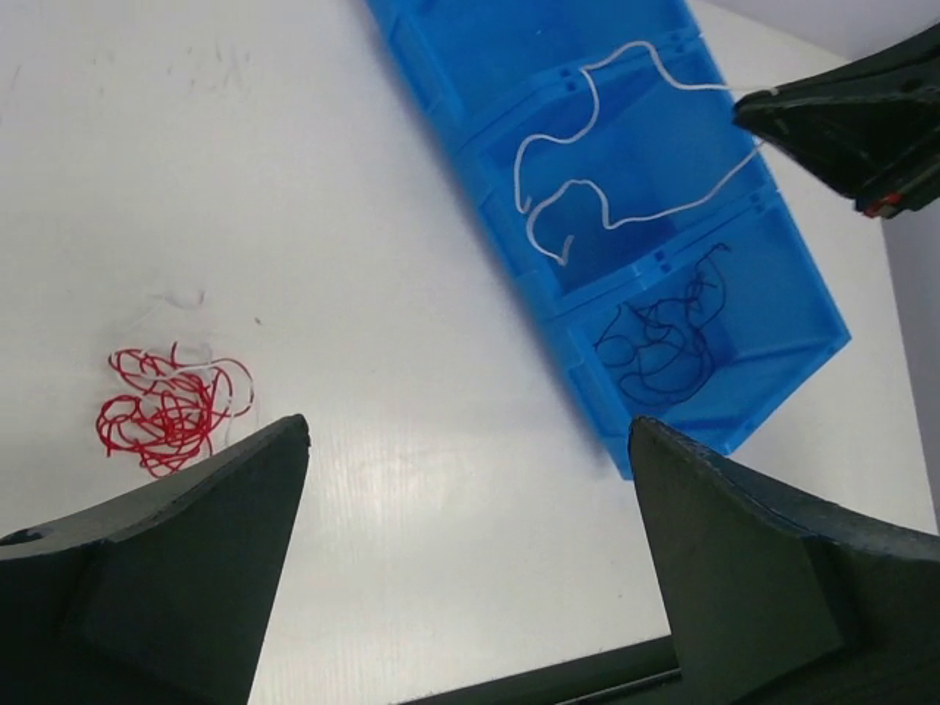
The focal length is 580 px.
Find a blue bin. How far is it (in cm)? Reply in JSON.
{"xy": [702, 351], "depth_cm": 58.4}
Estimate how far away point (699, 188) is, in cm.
55.4
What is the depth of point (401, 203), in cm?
46.8
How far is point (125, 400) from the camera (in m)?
0.36
